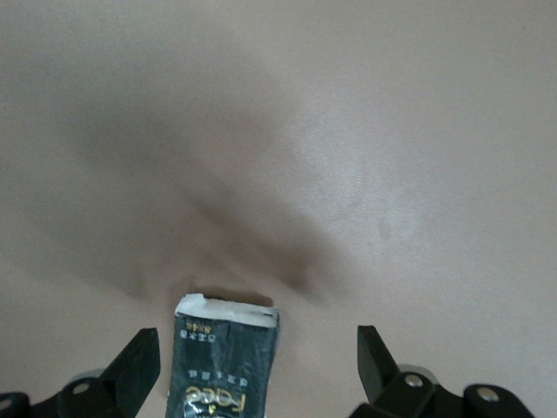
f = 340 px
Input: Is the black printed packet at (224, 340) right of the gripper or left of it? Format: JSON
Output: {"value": "left"}
